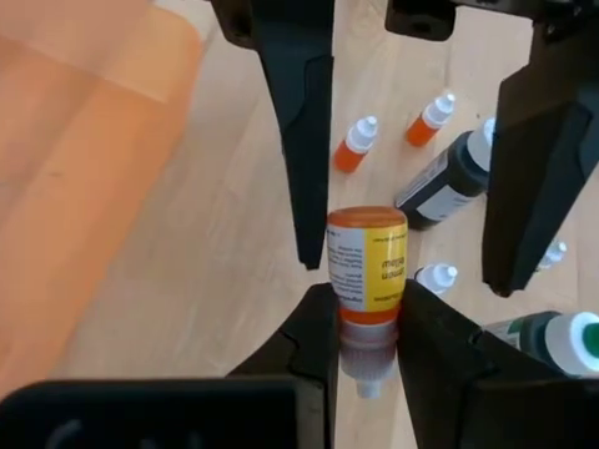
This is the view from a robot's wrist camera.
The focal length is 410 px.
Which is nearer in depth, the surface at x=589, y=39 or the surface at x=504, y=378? surface at x=504, y=378
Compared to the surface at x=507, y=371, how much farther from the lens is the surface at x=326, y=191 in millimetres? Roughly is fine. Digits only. 32
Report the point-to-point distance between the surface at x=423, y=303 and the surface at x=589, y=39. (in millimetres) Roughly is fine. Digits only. 72
